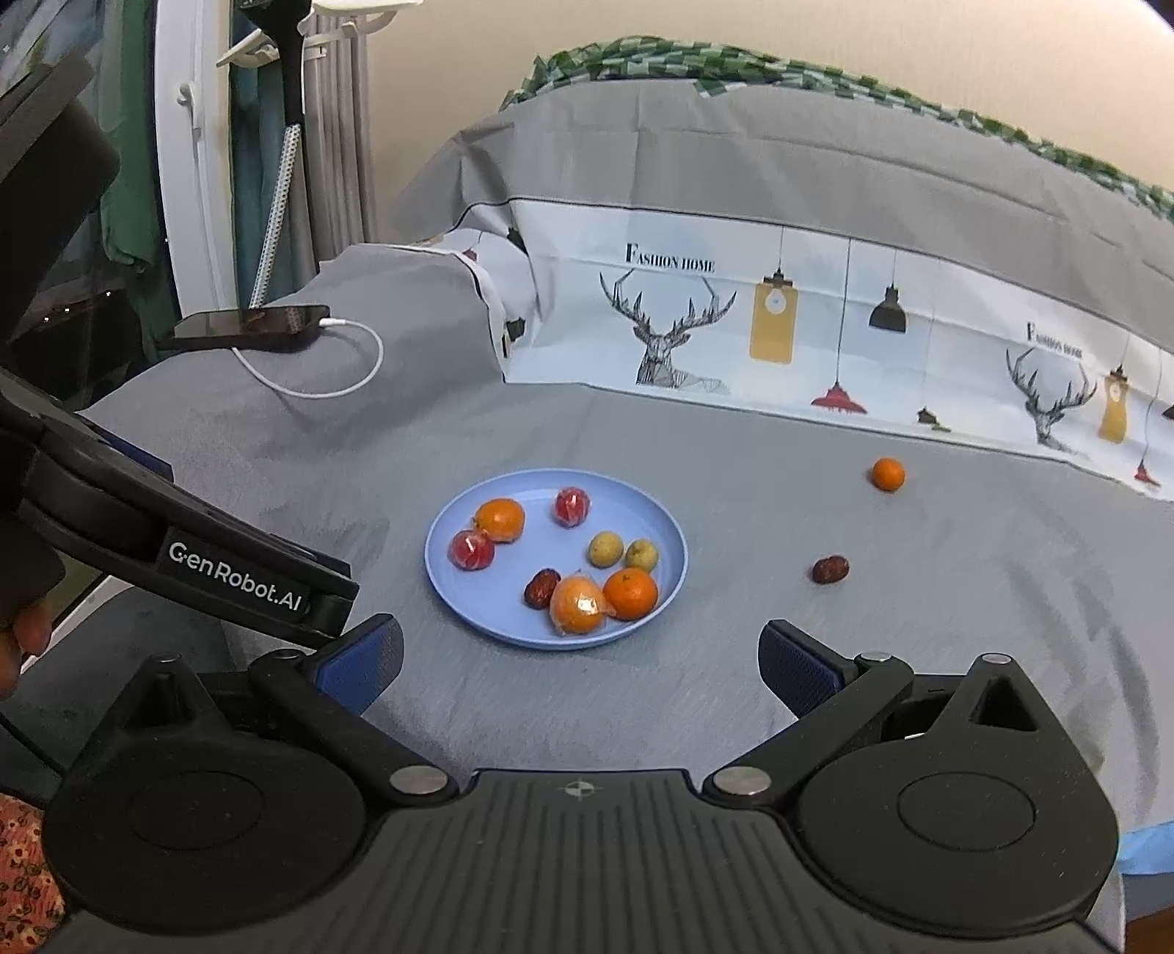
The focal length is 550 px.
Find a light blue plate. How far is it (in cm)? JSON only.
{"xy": [456, 588], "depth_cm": 39.8}
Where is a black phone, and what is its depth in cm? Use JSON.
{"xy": [254, 327], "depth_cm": 39.3}
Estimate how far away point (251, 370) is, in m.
0.37
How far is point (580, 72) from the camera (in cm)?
70.1
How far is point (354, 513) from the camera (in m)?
0.42
